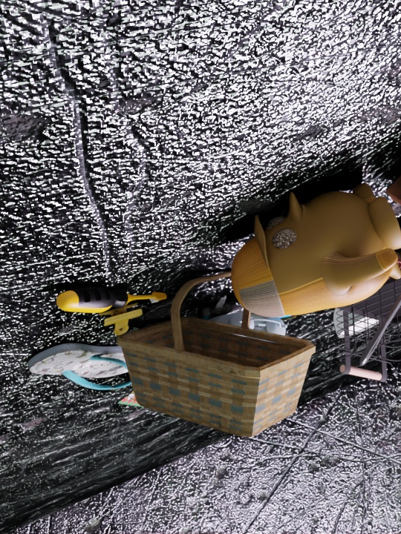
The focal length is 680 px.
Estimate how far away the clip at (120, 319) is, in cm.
90.2
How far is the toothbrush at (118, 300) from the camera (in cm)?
82.3
